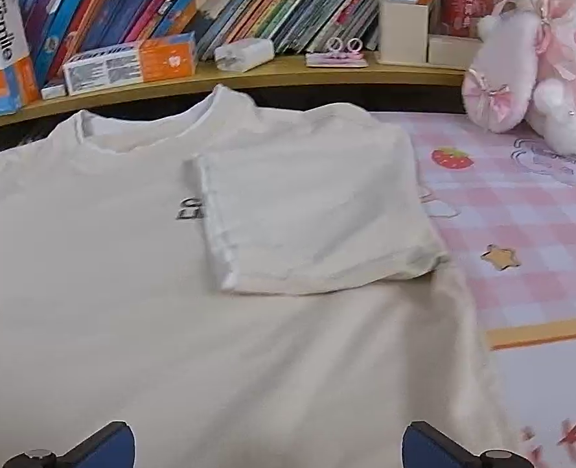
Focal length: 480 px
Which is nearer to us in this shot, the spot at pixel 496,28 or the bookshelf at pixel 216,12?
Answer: Pretty sure it's the spot at pixel 496,28.
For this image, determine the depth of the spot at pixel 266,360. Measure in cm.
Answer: The depth is 23.1 cm.
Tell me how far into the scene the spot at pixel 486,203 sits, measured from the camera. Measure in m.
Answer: Depth: 0.351 m.
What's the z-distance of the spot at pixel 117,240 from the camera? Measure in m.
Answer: I'd say 0.326 m.
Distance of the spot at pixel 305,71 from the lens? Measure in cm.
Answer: Looks like 49.6 cm.
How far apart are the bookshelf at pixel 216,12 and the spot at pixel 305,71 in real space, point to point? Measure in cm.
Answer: Estimated: 13.3 cm.
